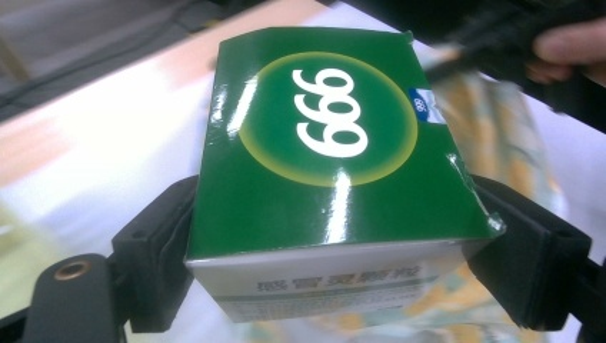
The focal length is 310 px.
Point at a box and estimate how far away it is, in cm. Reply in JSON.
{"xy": [339, 215], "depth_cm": 6.9}
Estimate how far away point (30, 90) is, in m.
1.19
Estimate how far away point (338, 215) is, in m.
0.07
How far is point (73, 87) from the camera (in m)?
1.23
